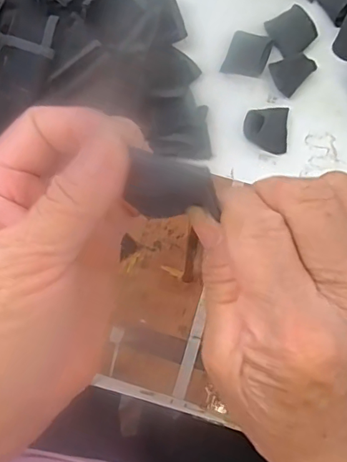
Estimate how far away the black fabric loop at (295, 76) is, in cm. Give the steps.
Edges: (313, 60), (281, 94)
True span ≈ 4.1 cm
Span in pixels = √((313 - 281)² + (94 - 60)²) = 47 px
Focal length ≈ 460 px
Depth = focal length × true span / span in pixels = 460 × 4.1 / 47 = 40.1 cm
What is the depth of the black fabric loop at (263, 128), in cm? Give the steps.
Edges: (272, 107), (272, 155)
True span ≈ 4.1 cm
Span in pixels = 155 - 107 = 48 px
Depth = focal length × true span / span in pixels = 460 × 4.1 / 48 = 39.3 cm
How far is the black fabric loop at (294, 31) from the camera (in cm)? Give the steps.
Edges: (273, 45), (312, 20)
True span ≈ 4.1 cm
Span in pixels = √((312 - 273)² + (45 - 20)²) = 46 px
Depth = focal length × true span / span in pixels = 460 × 4.1 / 46 = 41.0 cm
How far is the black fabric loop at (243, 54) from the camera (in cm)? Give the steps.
Edges: (254, 33), (240, 75)
True span ≈ 3.9 cm
Span in pixels = √((254 - 240)² + (75 - 33)²) = 44 px
Depth = focal length × true span / span in pixels = 460 × 3.9 / 44 = 40.8 cm
